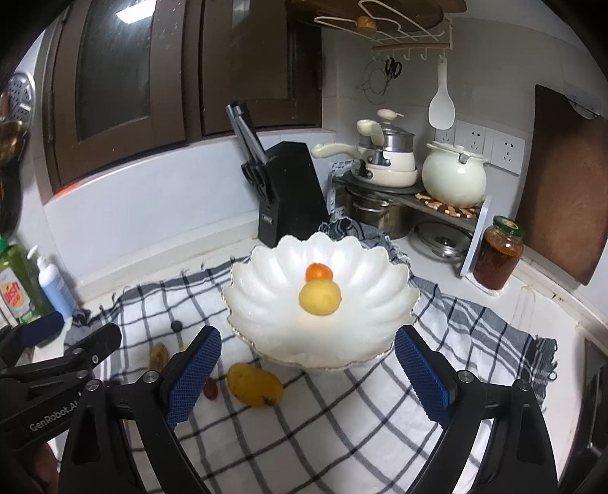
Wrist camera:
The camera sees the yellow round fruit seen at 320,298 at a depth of 333 mm.
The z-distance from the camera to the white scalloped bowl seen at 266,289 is 397 mm.
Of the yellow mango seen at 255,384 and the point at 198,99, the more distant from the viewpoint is the point at 198,99.
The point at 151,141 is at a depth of 363 mm.
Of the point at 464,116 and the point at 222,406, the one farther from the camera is the point at 464,116.
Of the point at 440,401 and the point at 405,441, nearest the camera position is the point at 440,401.
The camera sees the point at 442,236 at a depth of 519 mm.
